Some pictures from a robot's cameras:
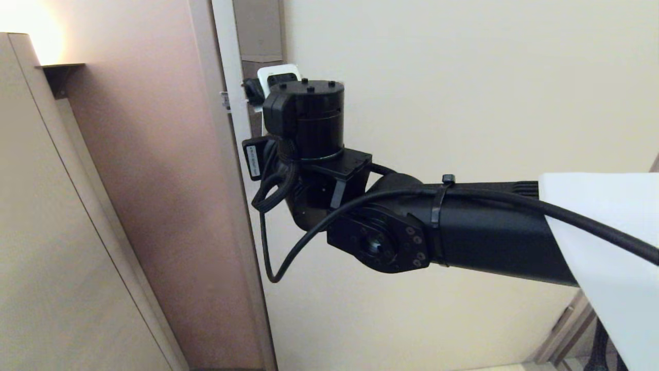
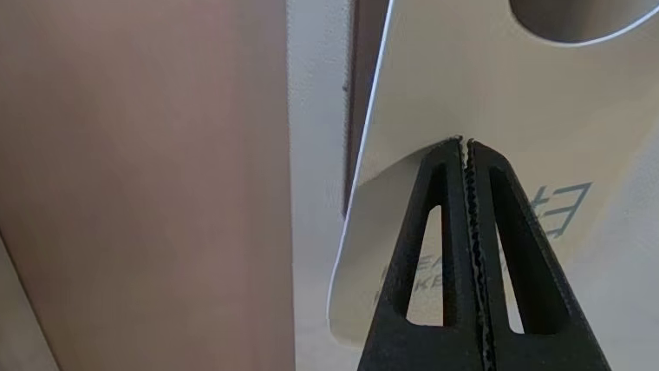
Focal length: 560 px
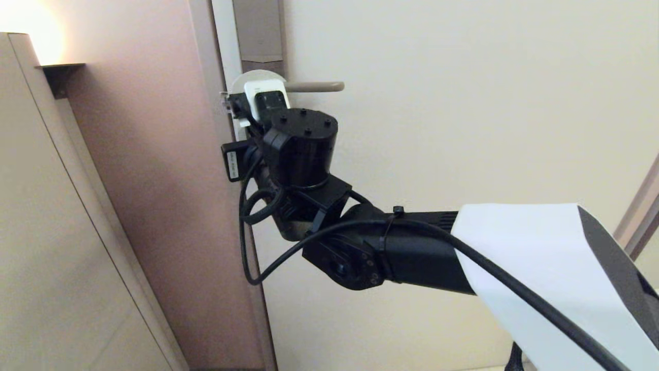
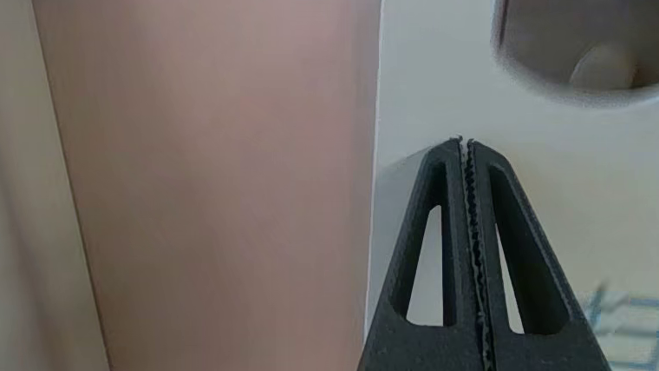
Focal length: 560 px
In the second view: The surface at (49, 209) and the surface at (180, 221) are 6 inches apart.
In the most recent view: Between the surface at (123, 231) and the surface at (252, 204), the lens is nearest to the surface at (252, 204).
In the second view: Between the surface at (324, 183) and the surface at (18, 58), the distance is 10 inches.
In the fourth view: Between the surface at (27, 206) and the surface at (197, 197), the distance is 6 inches.
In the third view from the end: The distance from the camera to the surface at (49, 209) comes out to 19 inches.
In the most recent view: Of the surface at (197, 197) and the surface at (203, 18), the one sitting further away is the surface at (197, 197).
